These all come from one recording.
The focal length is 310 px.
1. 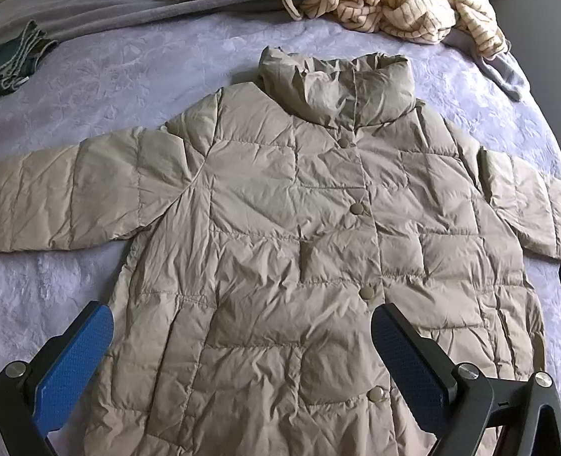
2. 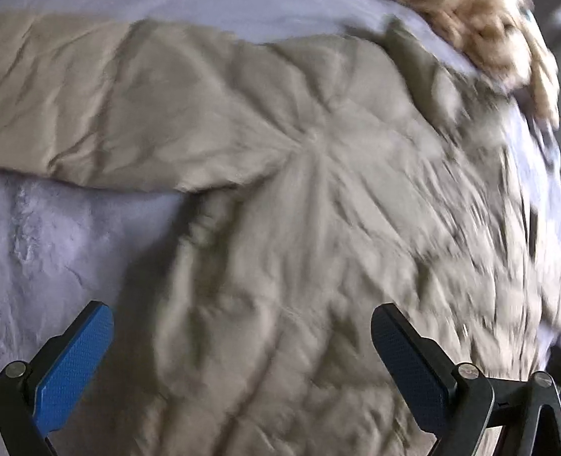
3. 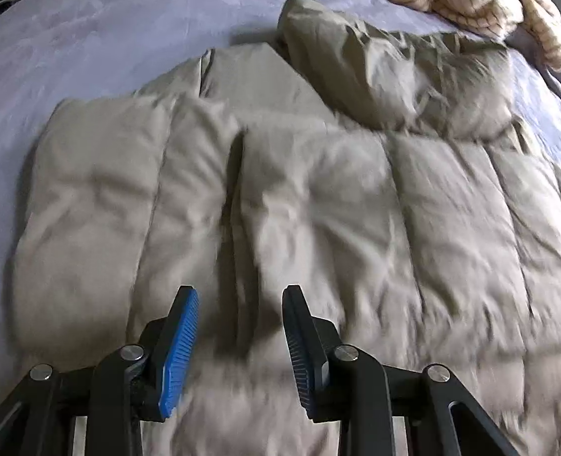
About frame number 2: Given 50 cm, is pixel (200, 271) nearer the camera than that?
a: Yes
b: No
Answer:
a
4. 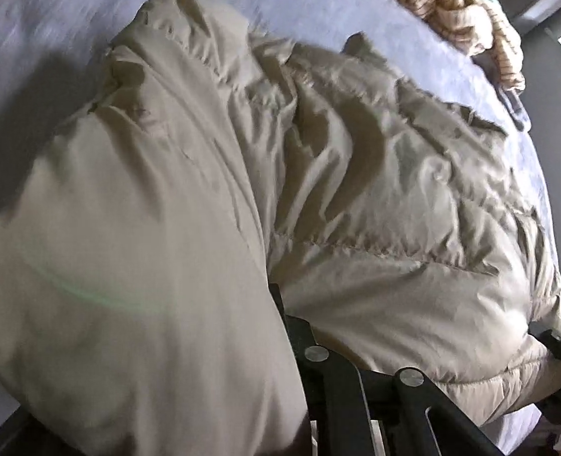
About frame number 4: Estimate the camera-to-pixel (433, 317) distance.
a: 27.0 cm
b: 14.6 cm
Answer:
b
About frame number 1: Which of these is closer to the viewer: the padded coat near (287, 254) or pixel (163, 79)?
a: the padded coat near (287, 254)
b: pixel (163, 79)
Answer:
a
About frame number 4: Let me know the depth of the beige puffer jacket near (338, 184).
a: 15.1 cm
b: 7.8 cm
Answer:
a
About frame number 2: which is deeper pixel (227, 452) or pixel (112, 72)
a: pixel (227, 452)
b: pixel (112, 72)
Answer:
b
